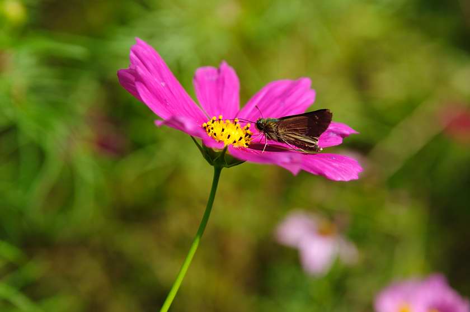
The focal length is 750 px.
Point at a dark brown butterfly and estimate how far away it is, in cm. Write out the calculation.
Position in the image: (296, 129)
Edges: (256, 128), (327, 127)
Size in pixels = sqrt((327 - 256)^2 + (128 - 127)^2) = 71 px
Actual size ≈ 1.8 cm
Depth = focal length * actual size / size in pixels = 750 * 1.8 / 71 = 19.0 cm
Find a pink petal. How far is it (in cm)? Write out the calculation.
Position in the image: (158, 85)
Edges: (130, 57), (199, 124)
Size in pixels = sqrt((199 - 130)^2 + (124 - 57)^2) = 96 px
Actual size ≈ 2.3 cm
Depth = focal length * actual size / size in pixels = 750 * 2.3 / 96 = 18.0 cm
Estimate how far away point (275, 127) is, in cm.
20.0
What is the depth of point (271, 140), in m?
0.207
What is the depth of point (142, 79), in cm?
17.7
